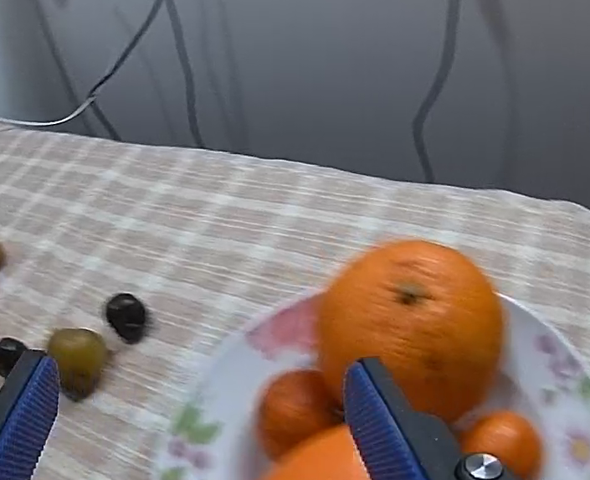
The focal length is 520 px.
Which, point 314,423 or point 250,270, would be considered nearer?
point 314,423

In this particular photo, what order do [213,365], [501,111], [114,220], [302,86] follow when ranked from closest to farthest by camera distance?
[213,365], [114,220], [501,111], [302,86]

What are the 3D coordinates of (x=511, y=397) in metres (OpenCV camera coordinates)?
(0.094, 0.065, 0.197)

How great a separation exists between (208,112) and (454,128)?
0.887ft

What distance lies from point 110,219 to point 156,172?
0.053m

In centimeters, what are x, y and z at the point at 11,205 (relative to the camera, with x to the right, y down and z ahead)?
(-22.1, -2.7, 36.1)

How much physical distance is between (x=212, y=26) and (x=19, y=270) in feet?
1.003

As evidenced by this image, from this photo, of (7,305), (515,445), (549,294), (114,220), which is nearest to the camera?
(515,445)

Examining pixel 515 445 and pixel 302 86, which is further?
pixel 302 86

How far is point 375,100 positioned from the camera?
0.466 metres

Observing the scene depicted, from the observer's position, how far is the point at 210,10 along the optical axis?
0.462 m

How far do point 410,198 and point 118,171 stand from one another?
213 millimetres

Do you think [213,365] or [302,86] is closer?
[213,365]

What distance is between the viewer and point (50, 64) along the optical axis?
587 mm

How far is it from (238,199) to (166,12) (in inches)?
10.73

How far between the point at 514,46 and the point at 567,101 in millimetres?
66

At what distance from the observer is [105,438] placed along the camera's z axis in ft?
0.724

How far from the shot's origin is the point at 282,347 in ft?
0.722

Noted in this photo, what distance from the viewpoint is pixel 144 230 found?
12.66 inches

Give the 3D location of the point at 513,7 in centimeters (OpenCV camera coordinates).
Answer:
(17.8, -17.6, 34.8)

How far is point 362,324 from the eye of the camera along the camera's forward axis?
170 mm

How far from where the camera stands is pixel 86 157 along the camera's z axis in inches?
15.35

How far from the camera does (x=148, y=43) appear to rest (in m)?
0.522
